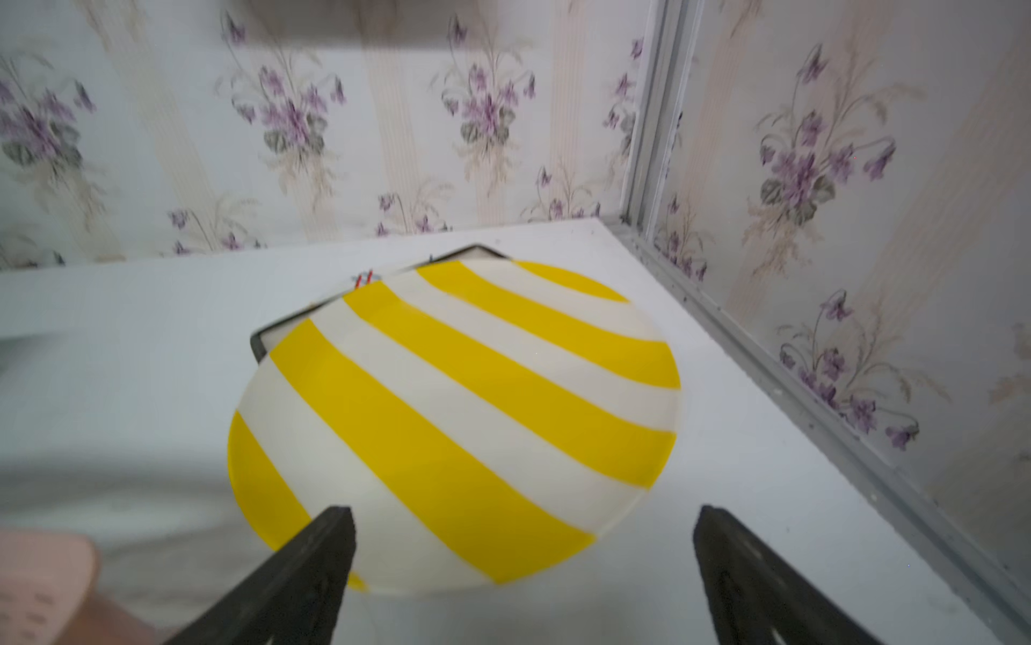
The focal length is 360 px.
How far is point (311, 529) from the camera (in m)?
0.083
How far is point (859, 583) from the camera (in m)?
0.170
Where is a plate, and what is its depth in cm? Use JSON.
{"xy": [467, 401], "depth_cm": 23.1}
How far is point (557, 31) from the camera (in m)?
0.426
